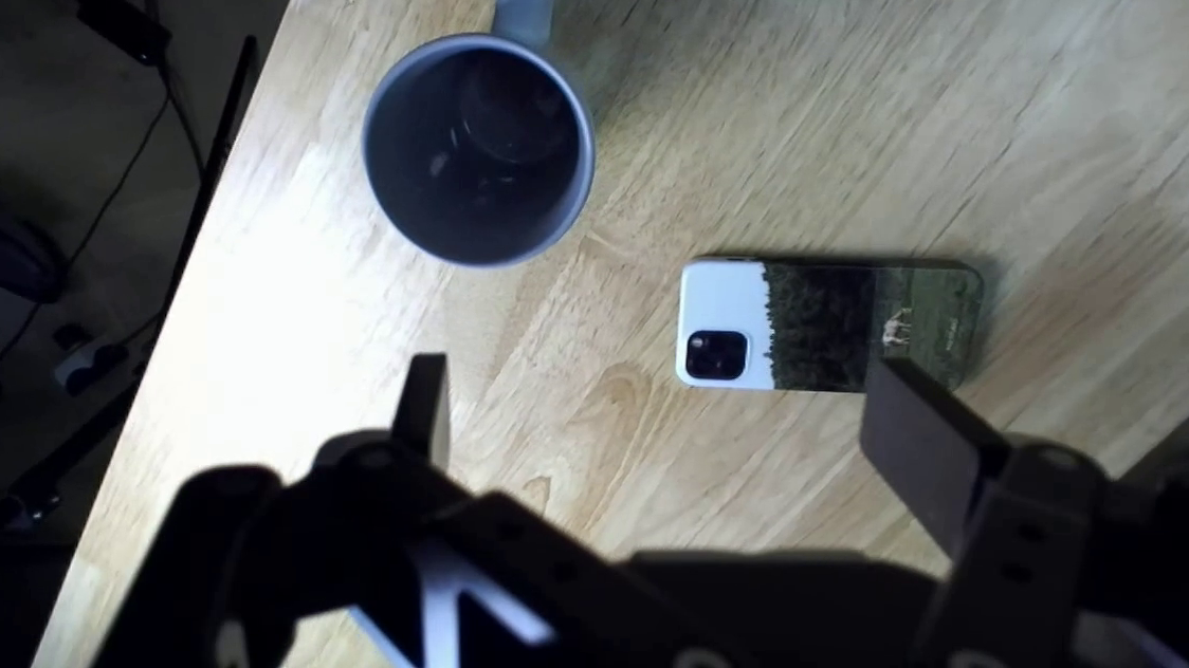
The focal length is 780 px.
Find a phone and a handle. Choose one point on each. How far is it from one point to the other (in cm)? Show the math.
Phone: at (787, 322), depth ≈ 41.1 cm
Handle: at (524, 8), depth ≈ 27.8 cm
Gap in the image plane ≈ 18.4 cm
Depth gap = 41.1 − 27.8 = 13.3 cm
Straight-line distance = √(gap in the image plane² + depth gap²) = √(18.4² + 13.3²) = 22.7 cm
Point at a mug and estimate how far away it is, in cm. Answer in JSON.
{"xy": [476, 130], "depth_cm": 39.3}
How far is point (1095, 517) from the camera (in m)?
0.10
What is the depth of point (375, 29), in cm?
39.0
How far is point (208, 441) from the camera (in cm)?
50.4
